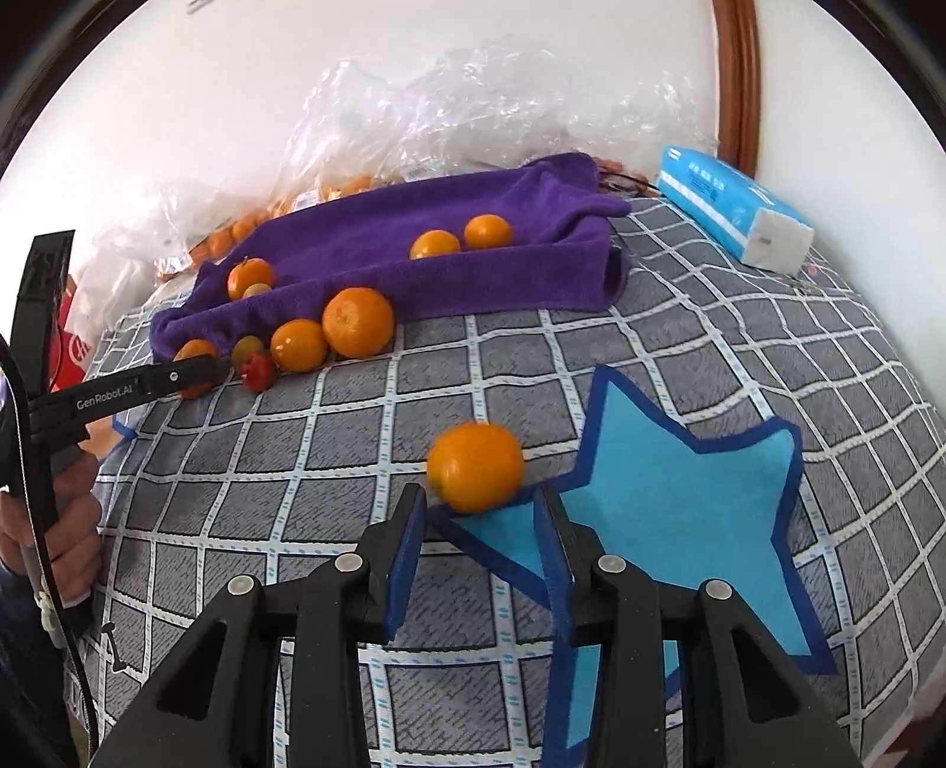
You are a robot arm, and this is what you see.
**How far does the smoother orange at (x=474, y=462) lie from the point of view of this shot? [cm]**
11.4 centimeters

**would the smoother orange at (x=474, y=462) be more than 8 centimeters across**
no

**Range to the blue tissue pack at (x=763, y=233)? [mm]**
192 millimeters

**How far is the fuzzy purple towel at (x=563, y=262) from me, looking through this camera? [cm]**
18.8 centimeters

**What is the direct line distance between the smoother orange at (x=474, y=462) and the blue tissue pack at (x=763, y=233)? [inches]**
10.9 inches

